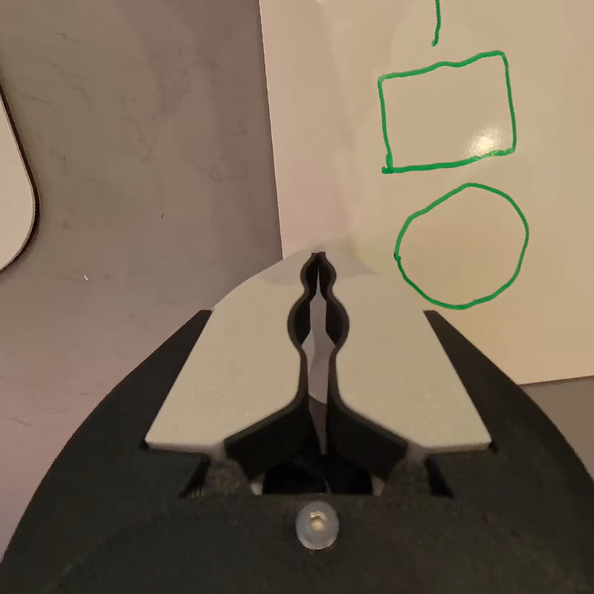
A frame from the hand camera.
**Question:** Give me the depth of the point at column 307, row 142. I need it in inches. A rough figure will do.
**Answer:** 6

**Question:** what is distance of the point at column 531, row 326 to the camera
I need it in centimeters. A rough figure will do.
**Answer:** 15

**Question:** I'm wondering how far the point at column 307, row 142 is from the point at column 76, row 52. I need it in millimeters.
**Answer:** 95

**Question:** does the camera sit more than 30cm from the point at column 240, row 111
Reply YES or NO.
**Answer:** NO

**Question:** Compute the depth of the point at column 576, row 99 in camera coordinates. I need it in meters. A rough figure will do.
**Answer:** 0.14

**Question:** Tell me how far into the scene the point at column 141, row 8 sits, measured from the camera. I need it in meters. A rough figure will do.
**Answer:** 0.14

